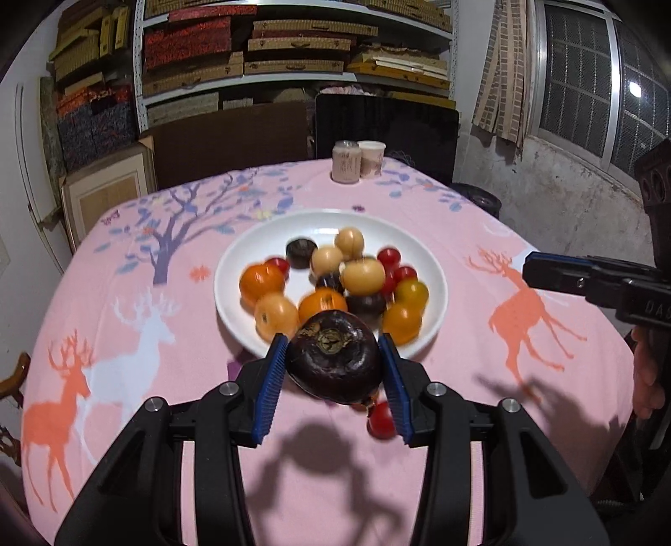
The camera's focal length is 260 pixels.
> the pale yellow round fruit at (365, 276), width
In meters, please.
0.043 metres
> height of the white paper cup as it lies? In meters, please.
0.080 metres
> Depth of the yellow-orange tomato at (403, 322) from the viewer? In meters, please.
0.221 metres
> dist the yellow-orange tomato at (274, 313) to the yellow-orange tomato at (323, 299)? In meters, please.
0.044 metres
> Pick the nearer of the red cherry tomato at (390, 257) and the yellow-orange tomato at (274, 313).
The yellow-orange tomato
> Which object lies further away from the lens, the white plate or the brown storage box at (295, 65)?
The brown storage box
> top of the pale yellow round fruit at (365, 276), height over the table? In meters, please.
0.060 metres
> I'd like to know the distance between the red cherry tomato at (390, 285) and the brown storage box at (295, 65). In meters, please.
1.341 metres
